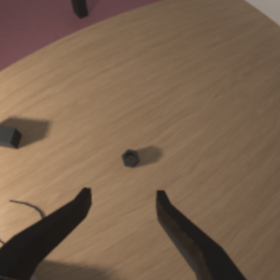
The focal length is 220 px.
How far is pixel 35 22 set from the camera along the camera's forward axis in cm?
161.4

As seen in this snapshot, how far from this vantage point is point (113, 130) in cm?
47.9

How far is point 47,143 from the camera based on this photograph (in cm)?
46.4

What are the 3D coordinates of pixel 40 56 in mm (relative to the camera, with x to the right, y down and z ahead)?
(-299, -245, 576)

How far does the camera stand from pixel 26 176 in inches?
16.97

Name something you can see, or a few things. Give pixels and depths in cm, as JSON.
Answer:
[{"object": "nut", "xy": [134, 154], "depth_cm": 44.4}]

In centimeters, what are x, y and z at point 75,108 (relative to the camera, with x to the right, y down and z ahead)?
(-15.2, -7.2, 50.0)

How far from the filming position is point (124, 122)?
0.487m

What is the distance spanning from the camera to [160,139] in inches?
18.53

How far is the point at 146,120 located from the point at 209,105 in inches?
6.27

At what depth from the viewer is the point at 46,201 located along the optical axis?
0.411m

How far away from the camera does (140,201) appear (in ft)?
1.368
